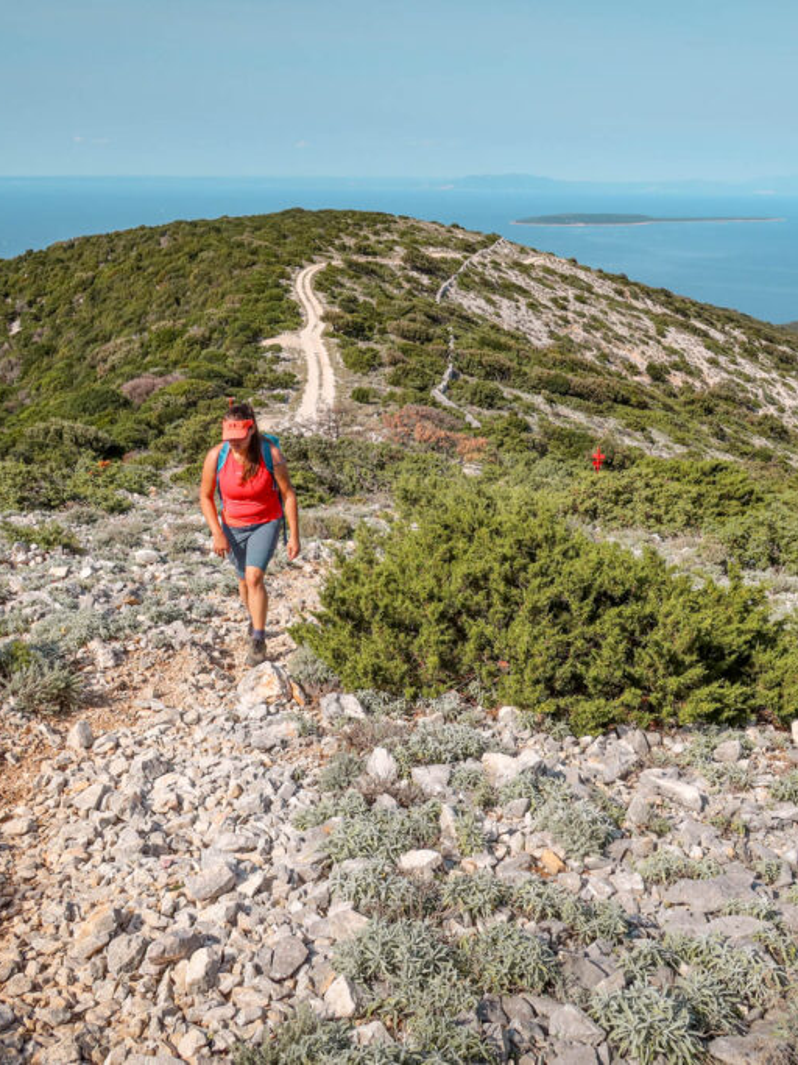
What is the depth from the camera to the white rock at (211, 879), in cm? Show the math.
Edges: (188, 895), (235, 870)
Actual span across the view ≈ 27.9 cm
Span in the image = √((235 - 188)² + (895 - 870)²) = 53 px
Focal length ≈ 750 px
Depth = focal length × actual span / span in the image = 750 × 27.9 / 53 = 394.8 cm
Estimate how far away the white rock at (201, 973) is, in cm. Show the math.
Edges: (198, 948), (198, 993)
Actual span across the view ≈ 20.2 cm
Span in the image = 993 - 948 = 45 px
Depth = focal length × actual span / span in the image = 750 × 20.2 / 45 = 336.7 cm
